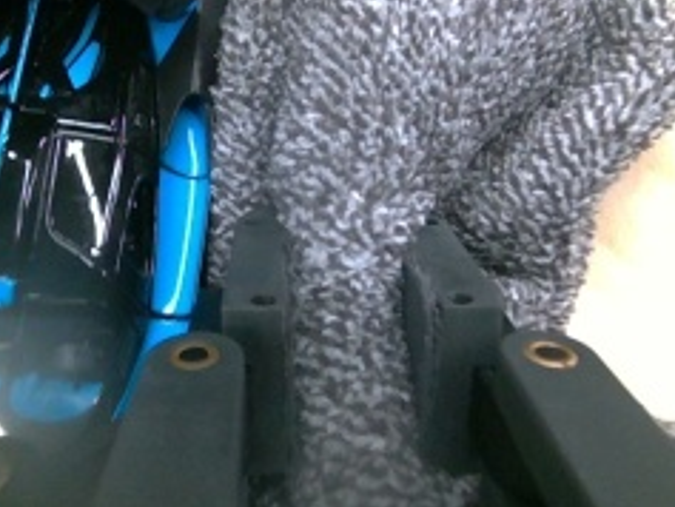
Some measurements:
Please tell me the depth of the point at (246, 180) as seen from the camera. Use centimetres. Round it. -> approximately 9 centimetres
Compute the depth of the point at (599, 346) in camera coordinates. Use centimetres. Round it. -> approximately 13 centimetres
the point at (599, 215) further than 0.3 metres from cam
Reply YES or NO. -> NO
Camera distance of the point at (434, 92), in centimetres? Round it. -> approximately 8 centimetres
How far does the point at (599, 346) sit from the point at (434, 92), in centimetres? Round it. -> approximately 7 centimetres
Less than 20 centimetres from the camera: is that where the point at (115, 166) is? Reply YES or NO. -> YES
